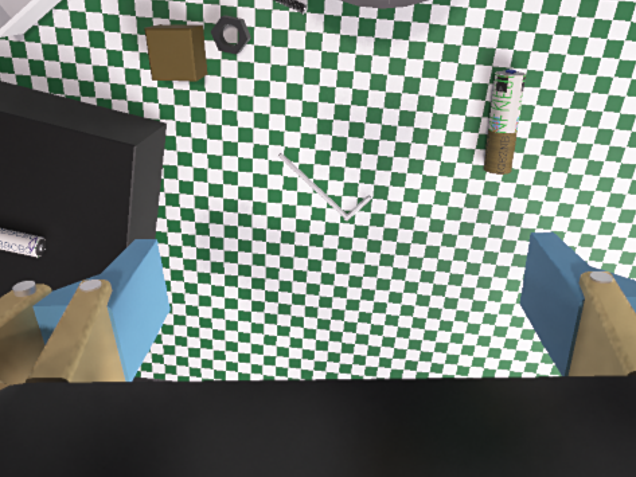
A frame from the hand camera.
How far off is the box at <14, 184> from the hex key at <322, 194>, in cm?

15.6 centimeters

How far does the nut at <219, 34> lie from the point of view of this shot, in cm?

25.8 centimeters

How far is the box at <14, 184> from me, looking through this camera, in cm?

26.4 centimeters

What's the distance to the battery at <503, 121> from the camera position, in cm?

25.7 centimeters

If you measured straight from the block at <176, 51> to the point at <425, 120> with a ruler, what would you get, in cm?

12.8 centimeters

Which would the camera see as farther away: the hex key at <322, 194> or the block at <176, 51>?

the hex key

